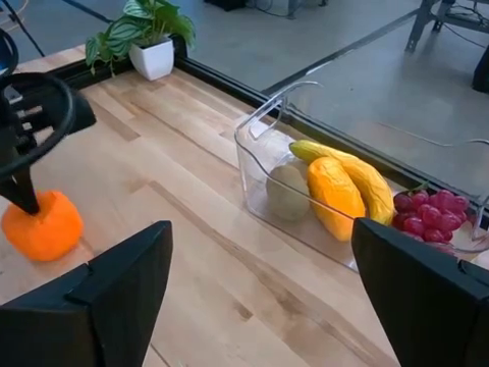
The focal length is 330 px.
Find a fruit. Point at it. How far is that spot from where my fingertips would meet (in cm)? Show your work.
Where the fingertips would meet: pixel (271, 236), depth: about 10.9 cm
Fruit: pixel (334, 190), depth: about 37.4 cm
Ahead = object depth - fingertip depth = 37.4 - 10.9 = 26.5 cm
Right of the fingertips: about 9.8 cm
Down from the fingertips: about -0.7 cm
Total distance = sqrt(ahead^2 + right^2 + down^2) = sqrt(26.5^2 + 9.8^2 + (-0.7)^2) = 28.3 cm
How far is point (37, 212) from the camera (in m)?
0.34
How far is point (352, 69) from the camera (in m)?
2.47
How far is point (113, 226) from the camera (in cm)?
39.8
